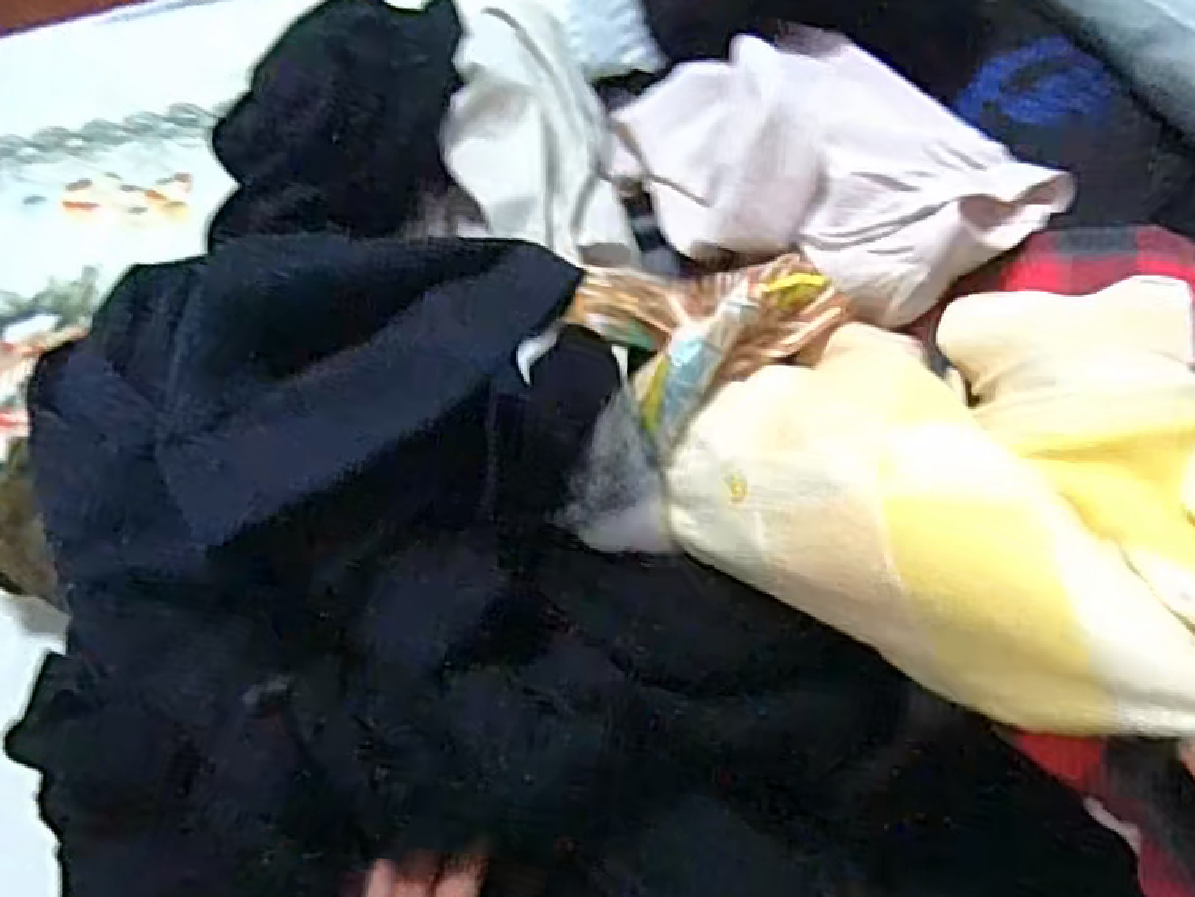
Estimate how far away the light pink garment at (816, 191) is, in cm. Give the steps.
Opposite edges: (611, 117), (1074, 191)
Actual size ≈ 25.7 cm
Size in the image = √((1074 − 611)² + (191 − 117)²) = 469 px
Focal length ≈ 1020 px
Distance = focal length × actual size ÷ size in the image = 1020 × 25.7 ÷ 469 = 55.9 cm
